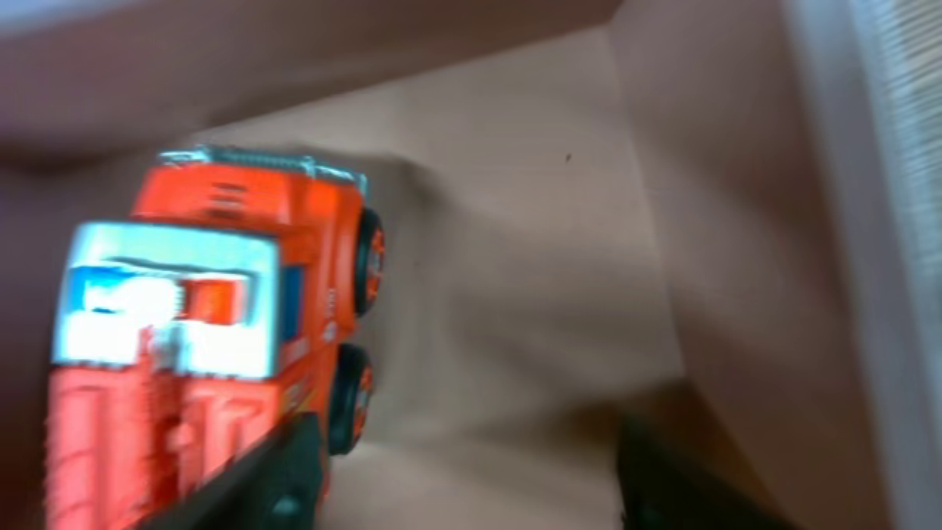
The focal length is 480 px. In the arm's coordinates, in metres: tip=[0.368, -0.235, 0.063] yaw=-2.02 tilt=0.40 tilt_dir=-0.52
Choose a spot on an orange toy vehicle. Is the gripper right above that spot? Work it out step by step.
Orange toy vehicle: pixel (221, 287)
Where the gripper would land: (462, 352)
Offset right in the picture ≈ -0.048 m
Offset up in the picture ≈ 0.029 m
Picture right, in the arm's axes = (cos(yaw), sin(yaw)) = (cos(-2.02), sin(-2.02)) = (-0.434, -0.901)
Picture up, in the arm's axes = (-sin(yaw), cos(yaw)) = (0.901, -0.434)
Move = offset right × picture right + offset up × picture up = -0.048 × (-0.434, -0.901) + 0.029 × (0.901, -0.434) = (0.047, 0.031) m
Target = tip + move = (0.368, -0.235) + (0.047, 0.031) = (0.415, -0.204) m
Length of the move = √(0.047² + 0.031²) = 0.056 m
Lined up (within 0.02 m)? 0.056 ≥ 0.02, so no
